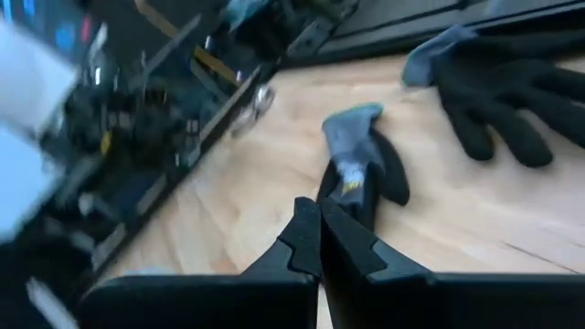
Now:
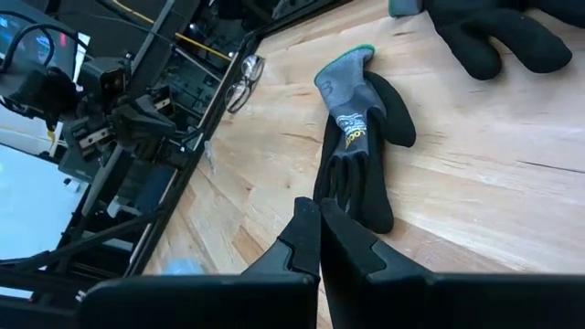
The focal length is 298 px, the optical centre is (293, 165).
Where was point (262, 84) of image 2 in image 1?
[269, 115]
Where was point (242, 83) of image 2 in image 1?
[249, 111]
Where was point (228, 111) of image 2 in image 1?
[230, 133]
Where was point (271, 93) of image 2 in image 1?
[276, 126]
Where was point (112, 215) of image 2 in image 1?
[83, 209]
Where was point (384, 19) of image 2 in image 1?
[396, 84]
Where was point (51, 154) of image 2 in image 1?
[37, 136]
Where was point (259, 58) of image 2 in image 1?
[270, 90]
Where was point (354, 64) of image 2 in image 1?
[362, 119]
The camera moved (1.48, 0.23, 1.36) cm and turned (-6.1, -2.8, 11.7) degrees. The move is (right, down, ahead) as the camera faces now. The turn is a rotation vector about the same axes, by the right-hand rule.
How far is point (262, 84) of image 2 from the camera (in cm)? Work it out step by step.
Match in image 1: (269, 115)
Lens distortion: small
Without the rotation = (269, 115) rotated by (6.1, 2.8, -11.7) degrees = (270, 87)
Parallax in x = 270 − 262 = 8 px, too small to triangulate
Depth by eye ≈ 59.8 cm
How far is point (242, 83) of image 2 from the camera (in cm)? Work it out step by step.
Match in image 1: (249, 111)
Lens distortion: small
Without the rotation = (249, 111) rotated by (6.1, 2.8, -11.7) degrees = (249, 87)
Parallax in x = 249 − 242 = 7 px, too small to triangulate
Depth by eye ≈ 66.3 cm
